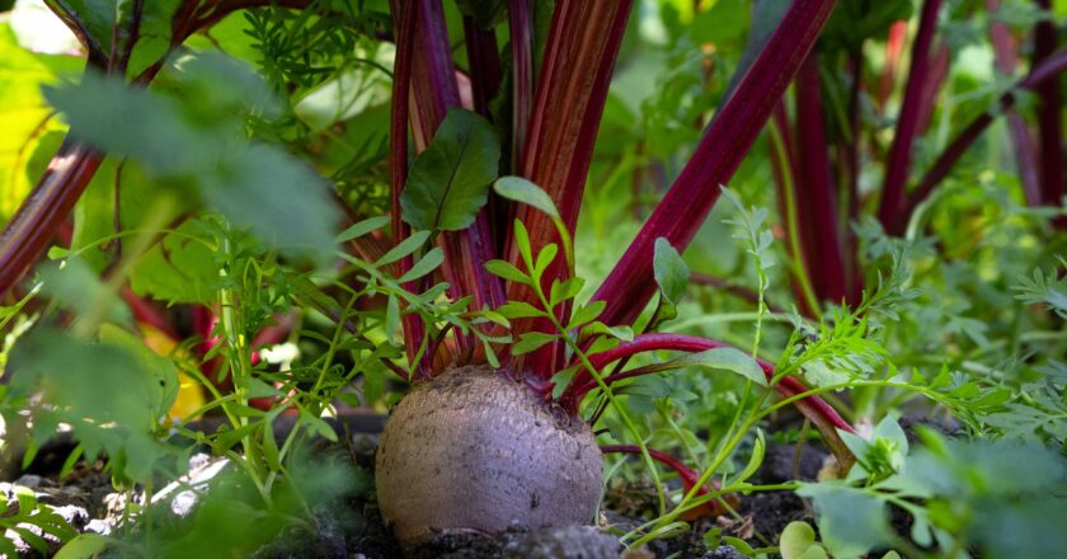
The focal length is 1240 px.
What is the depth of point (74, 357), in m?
0.301
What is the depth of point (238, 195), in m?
0.291
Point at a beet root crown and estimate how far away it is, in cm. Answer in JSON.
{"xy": [484, 457], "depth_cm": 39.0}
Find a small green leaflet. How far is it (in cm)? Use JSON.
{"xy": [452, 174], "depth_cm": 41.9}
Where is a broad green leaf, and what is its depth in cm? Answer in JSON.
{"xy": [205, 153], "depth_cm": 29.5}
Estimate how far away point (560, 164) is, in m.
0.423
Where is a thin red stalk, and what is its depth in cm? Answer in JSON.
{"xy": [687, 346], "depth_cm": 41.3}
